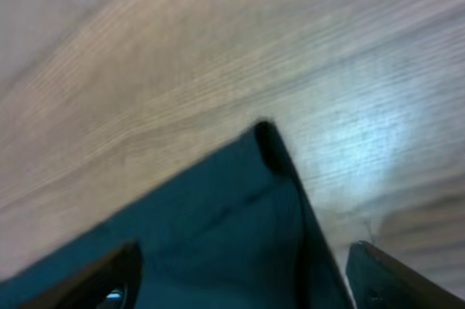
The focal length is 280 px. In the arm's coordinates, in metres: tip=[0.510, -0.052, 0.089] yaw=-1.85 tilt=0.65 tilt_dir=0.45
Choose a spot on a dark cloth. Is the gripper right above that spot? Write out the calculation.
Dark cloth: pixel (223, 227)
Going straight down, the gripper lands at: (311, 213)
Offset right in the image ≈ -0.067 m
Offset up in the image ≈ -0.017 m
Image right, in the arm's axes = (cos(yaw), sin(yaw)) = (cos(-1.85), sin(-1.85)) = (-0.276, -0.961)
Image up, in the arm's axes = (-sin(yaw), cos(yaw)) = (0.961, -0.276)
Move = offset right · image right + offset up · image up = -0.067 · (-0.276, -0.961) + (-0.017) · (0.961, -0.276) = (0.002, 0.069) m
Goal = tip + move = (0.510, -0.052) + (0.002, 0.069) = (0.512, 0.017) m
Length of the move = √(0.002² + 0.069²) = 0.069 m
Lined up (within 0.02 m)? 0.069 ≥ 0.02, so no
